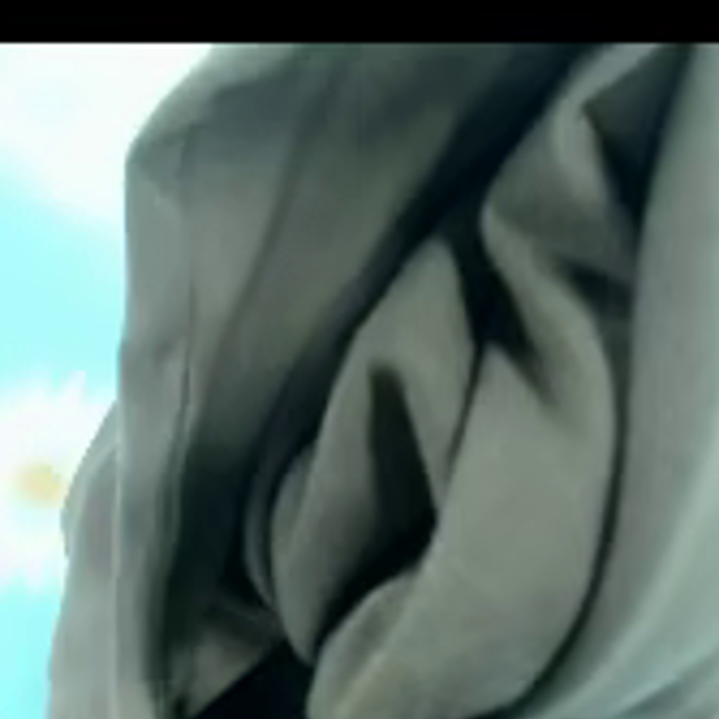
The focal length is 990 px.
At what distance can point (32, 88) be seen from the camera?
23.20 inches

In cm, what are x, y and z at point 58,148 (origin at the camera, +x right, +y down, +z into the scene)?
(-17.1, -11.9, 57.1)

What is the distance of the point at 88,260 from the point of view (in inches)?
21.26

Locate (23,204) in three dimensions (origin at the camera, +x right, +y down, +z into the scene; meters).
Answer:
(-0.189, -0.087, 0.563)

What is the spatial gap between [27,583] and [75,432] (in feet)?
0.263

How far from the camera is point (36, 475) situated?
1.652ft

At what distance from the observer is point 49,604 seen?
18.81 inches

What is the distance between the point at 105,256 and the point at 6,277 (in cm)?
6.0

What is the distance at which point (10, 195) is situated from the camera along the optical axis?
1.860 ft

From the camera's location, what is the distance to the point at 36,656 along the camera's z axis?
47.0cm

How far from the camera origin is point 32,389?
521 mm

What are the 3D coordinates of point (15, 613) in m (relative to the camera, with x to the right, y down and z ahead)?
(-0.173, 0.127, 0.480)

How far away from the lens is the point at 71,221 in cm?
55.1

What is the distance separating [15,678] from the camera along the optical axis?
47.0 cm
